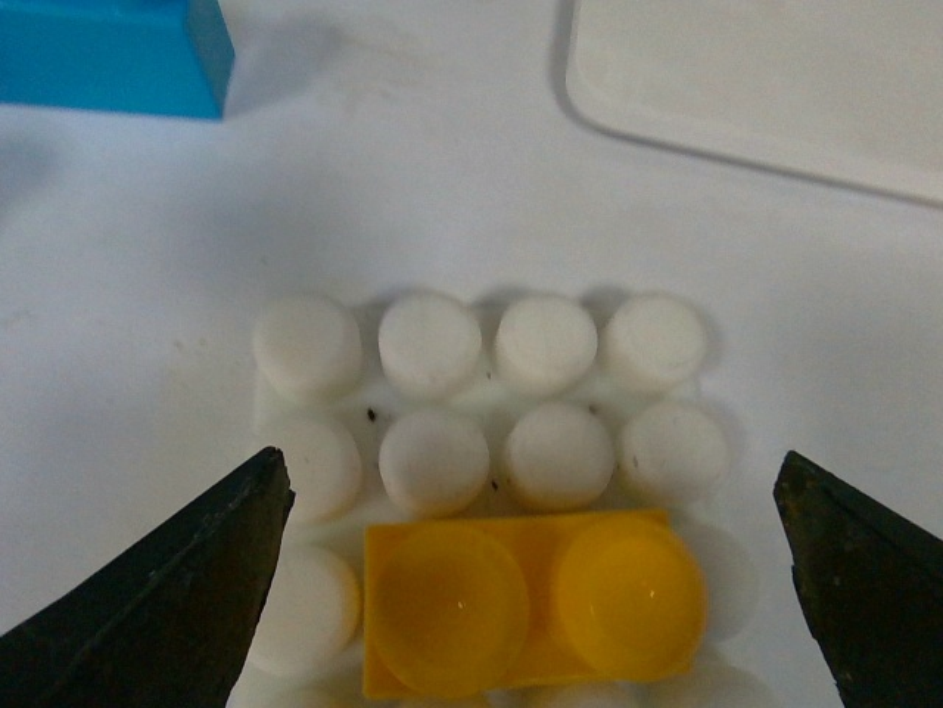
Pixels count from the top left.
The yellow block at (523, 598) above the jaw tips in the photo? No
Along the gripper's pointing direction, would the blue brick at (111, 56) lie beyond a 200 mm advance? No
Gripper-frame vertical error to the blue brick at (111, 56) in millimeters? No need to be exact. 59 up
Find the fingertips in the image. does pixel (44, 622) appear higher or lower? Lower
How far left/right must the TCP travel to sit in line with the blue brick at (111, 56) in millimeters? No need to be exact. 117 to the left
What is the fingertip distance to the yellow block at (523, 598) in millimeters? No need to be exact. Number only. 21
